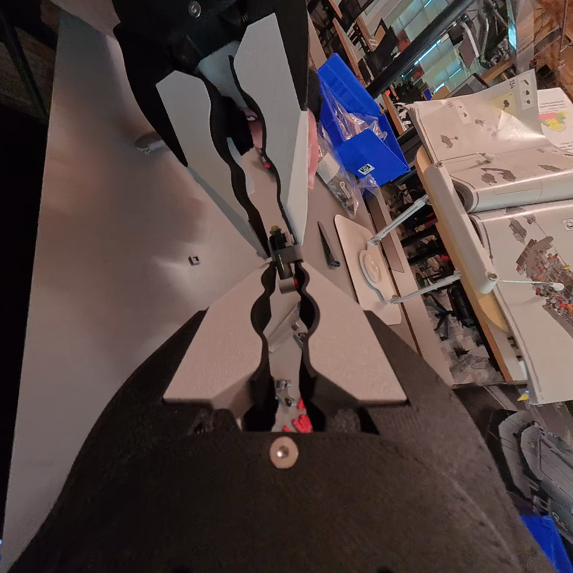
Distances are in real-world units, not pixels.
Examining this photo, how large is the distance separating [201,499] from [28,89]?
1.363 meters

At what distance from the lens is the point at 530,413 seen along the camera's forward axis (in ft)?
1.459

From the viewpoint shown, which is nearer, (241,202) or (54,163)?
(241,202)

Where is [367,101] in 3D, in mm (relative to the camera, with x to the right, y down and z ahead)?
(226, -516, 672)

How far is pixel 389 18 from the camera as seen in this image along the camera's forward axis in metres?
4.794

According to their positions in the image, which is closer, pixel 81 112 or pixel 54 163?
pixel 54 163

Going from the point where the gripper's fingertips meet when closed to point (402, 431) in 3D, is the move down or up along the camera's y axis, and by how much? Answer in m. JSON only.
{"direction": "down", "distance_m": 0.049}

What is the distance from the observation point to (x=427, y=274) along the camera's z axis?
12.496 feet

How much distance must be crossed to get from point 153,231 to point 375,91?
1.143 m

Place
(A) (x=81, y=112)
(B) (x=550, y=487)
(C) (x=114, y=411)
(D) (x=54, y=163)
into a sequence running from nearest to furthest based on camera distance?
(C) (x=114, y=411) < (D) (x=54, y=163) < (A) (x=81, y=112) < (B) (x=550, y=487)

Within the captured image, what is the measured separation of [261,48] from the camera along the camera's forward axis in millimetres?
110

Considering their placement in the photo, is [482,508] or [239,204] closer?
[482,508]

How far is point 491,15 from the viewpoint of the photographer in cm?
470.7

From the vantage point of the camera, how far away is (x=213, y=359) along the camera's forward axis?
2.90 inches

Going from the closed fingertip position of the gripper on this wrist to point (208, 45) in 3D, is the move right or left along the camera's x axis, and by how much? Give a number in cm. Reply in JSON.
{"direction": "left", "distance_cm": 4.0}

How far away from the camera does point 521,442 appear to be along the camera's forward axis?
444mm

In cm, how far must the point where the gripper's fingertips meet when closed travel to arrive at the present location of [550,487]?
62.3

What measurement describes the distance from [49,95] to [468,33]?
8.094 ft

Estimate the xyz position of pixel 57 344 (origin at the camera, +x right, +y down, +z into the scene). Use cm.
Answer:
(-13.5, 3.4, 14.1)

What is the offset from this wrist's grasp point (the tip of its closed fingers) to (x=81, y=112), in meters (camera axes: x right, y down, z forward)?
(-0.172, -0.130, 0.048)

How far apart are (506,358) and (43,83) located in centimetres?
164.2

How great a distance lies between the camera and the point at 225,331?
0.274 feet

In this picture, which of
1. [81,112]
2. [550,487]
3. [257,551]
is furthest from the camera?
[550,487]

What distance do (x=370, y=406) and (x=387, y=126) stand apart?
0.889m

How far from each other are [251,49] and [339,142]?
47.8 cm

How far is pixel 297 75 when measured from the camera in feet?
0.360

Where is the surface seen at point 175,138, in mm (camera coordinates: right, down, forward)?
(-58, -78, 125)
